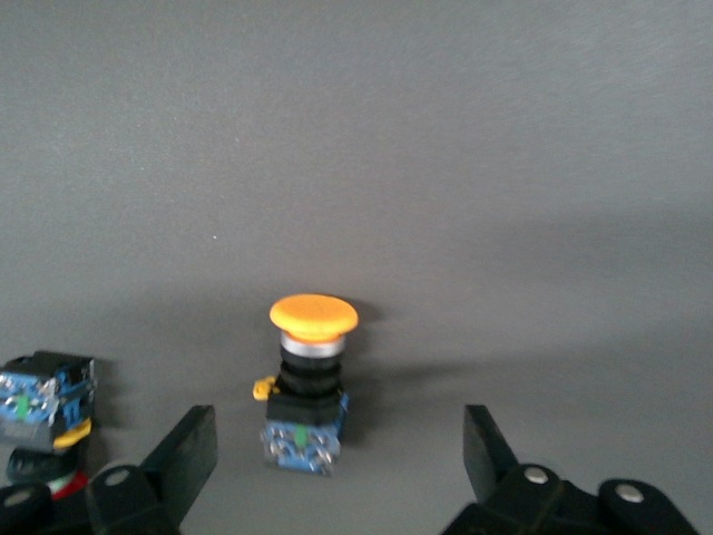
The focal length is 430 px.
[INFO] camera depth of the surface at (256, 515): 9.6in
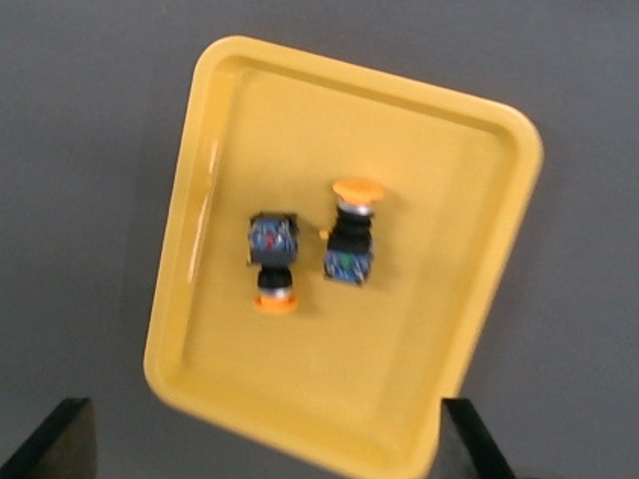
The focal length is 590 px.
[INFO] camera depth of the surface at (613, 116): 16.5in
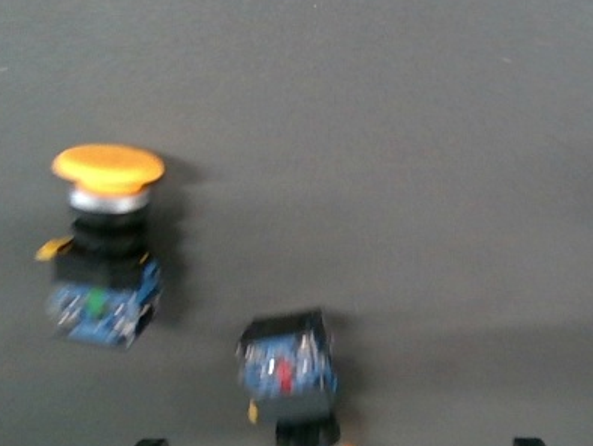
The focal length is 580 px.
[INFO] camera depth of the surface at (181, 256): 10.6in
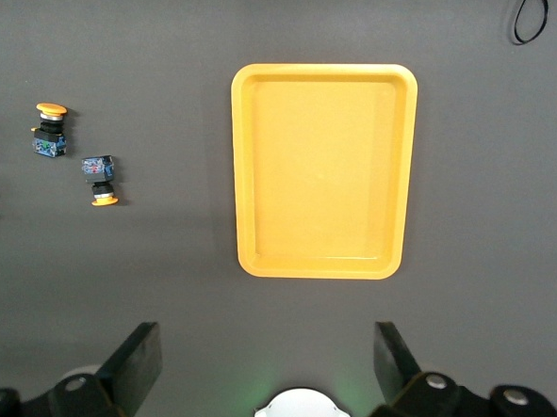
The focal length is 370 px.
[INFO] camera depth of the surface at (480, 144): 21.7in
